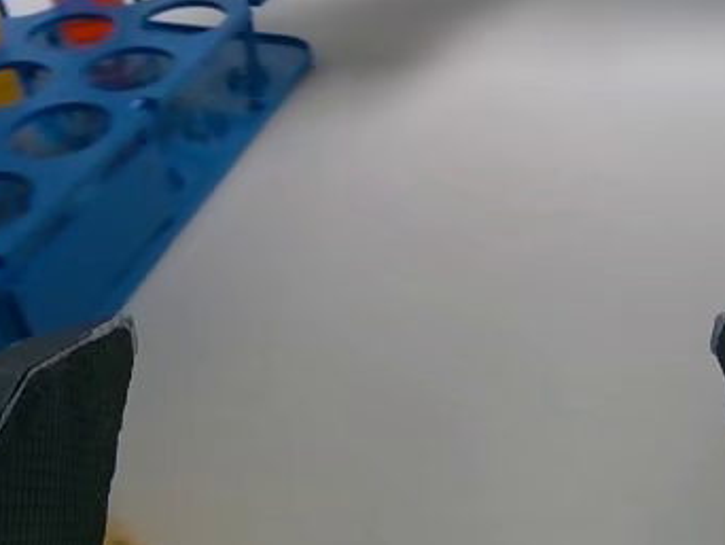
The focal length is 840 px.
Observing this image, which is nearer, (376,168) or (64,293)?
(64,293)

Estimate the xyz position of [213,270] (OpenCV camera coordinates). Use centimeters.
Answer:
(-4.4, -0.1, 24.7)

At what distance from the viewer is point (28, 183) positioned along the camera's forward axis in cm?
20.7

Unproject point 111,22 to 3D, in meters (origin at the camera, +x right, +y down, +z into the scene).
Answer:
(-0.084, -0.084, 0.279)

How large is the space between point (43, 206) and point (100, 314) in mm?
41

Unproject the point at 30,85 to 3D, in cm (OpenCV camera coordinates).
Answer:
(-10.3, -5.8, 25.8)

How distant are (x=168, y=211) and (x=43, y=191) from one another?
0.06 meters

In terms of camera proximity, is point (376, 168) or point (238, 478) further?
point (376, 168)

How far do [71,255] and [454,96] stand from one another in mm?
157

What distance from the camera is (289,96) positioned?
1.047 ft

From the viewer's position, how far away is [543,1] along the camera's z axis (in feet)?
1.19

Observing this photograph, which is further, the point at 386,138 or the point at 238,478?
the point at 386,138

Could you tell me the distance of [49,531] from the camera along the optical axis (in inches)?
2.92

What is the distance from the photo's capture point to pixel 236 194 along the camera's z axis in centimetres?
27.5

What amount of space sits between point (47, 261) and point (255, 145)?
0.352 feet

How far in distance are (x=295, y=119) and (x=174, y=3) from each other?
58 millimetres

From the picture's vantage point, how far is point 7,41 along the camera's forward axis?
0.27 metres

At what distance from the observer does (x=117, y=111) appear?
0.757 ft

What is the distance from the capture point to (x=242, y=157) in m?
0.29

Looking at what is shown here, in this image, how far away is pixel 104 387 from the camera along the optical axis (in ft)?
0.29

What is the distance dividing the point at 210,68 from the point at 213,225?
0.193 feet
